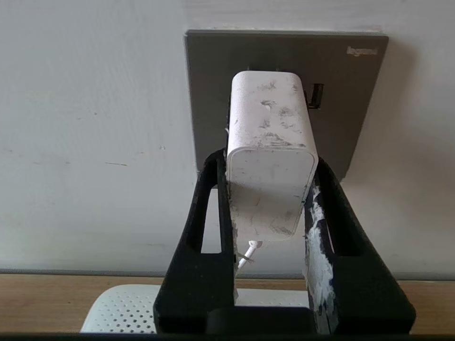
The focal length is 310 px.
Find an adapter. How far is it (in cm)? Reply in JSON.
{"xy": [270, 142], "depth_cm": 10.3}
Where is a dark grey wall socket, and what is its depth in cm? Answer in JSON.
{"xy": [350, 104], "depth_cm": 16.1}
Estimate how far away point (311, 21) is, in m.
0.145
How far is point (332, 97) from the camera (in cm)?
15.8
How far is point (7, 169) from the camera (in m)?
0.203
